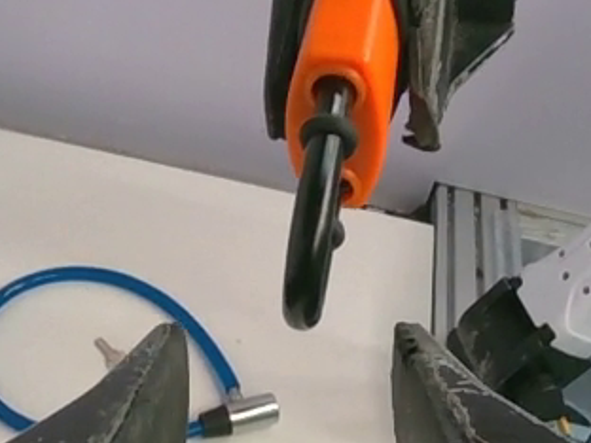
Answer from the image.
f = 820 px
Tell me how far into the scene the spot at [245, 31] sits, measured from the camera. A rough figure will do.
Estimated at 32 inches.

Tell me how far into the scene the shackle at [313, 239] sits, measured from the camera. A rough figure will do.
Estimated at 5 inches.

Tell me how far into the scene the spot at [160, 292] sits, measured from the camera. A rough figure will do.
Estimated at 28 inches.

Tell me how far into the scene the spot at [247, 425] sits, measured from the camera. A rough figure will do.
Estimated at 25 inches.

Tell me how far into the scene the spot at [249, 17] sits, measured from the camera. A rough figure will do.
Estimated at 32 inches.

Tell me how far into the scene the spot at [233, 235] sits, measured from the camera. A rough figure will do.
Estimated at 32 inches.

